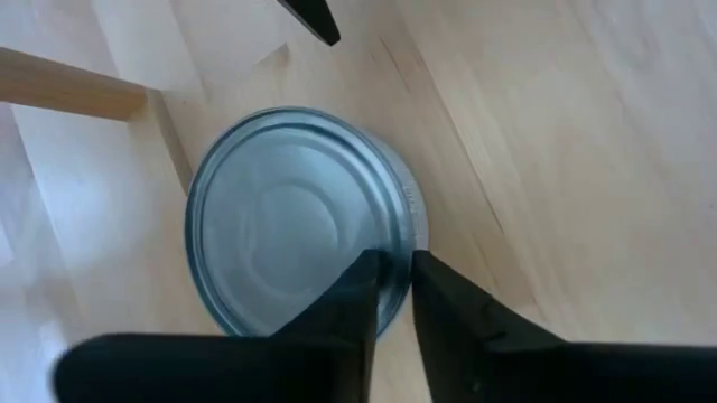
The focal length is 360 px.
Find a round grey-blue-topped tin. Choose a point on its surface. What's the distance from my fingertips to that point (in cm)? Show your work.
Where the fingertips would meet: pixel (395, 268), depth ≈ 11.0 cm
Round grey-blue-topped tin: pixel (305, 194), depth ≈ 11.0 cm
Forward = object depth - fingertip depth = 11.0 - 11.0 = 0.0 cm
Right of the fingertips ≈ -2.7 cm
Down from the fingertips ≈ -2.2 cm
Straight-line distance = √(forward² + right² + down²) = √(0.0² + (-2.7)² + (-2.2)²) = 3.5 cm
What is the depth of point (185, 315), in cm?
16.4
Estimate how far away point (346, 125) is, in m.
0.103
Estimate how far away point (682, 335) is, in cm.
10.0
